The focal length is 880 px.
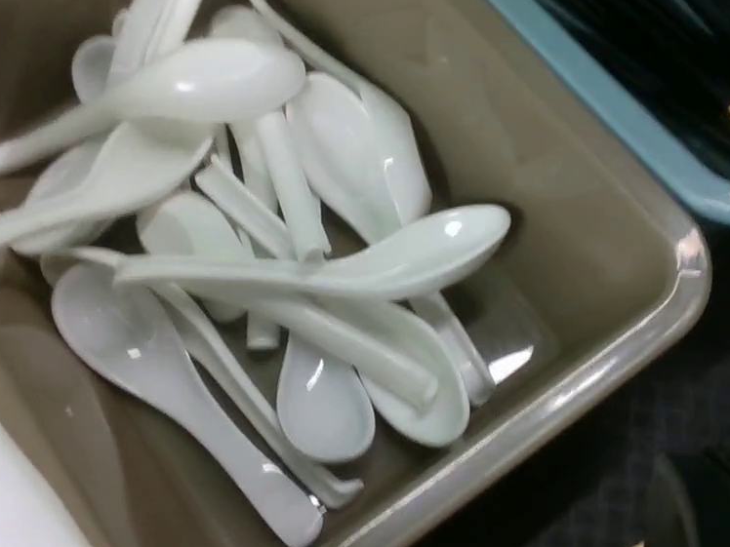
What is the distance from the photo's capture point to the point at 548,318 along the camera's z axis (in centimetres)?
38.0

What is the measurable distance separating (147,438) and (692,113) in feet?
0.96

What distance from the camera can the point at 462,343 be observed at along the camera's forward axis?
14.60 inches

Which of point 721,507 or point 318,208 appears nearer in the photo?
point 721,507

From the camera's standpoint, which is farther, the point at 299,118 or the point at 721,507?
the point at 299,118

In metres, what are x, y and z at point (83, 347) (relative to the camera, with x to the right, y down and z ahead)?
(-0.115, 0.031, 0.365)

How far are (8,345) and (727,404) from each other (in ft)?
0.96

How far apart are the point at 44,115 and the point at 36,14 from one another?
0.05 m

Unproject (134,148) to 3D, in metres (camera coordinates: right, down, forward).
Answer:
(-0.102, -0.055, 0.398)

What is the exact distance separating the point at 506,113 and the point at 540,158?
0.077 ft

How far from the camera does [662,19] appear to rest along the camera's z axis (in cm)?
44.2

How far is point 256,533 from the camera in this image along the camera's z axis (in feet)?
1.16

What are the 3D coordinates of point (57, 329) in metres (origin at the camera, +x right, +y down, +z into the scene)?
(-0.128, 0.023, 0.372)

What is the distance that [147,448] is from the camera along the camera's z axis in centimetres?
36.7

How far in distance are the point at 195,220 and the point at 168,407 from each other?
80mm

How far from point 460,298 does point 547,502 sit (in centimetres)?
9.6

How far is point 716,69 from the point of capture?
1.390 feet

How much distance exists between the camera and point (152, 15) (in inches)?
16.29

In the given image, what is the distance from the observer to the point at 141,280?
360 millimetres

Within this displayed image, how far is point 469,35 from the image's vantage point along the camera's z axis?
0.35m
